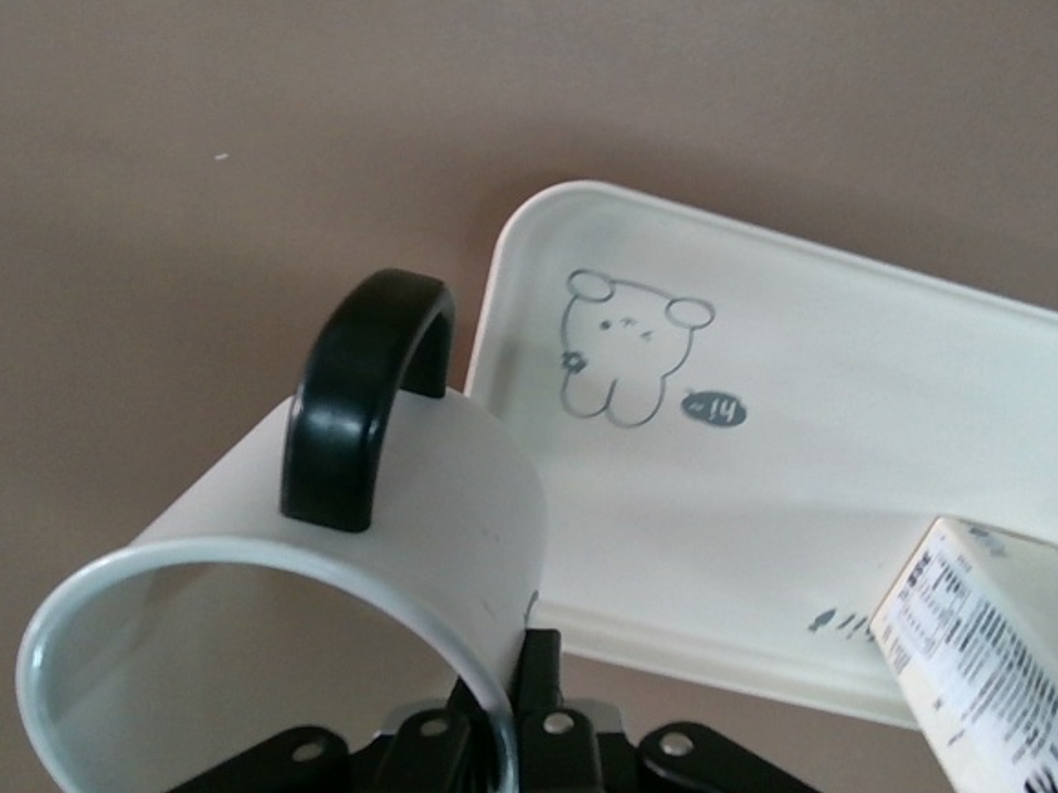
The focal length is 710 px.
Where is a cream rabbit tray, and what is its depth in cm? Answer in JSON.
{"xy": [748, 408], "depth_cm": 29.8}
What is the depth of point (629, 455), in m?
0.310
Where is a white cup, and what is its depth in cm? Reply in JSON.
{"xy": [245, 622], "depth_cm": 18.2}
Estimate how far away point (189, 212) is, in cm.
27.6
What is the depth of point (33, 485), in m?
0.336
